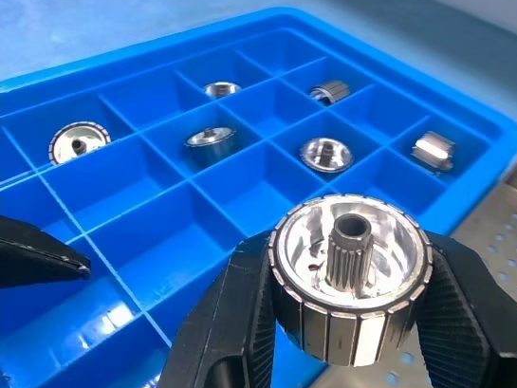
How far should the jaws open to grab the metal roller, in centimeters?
approximately 3.1 centimetres
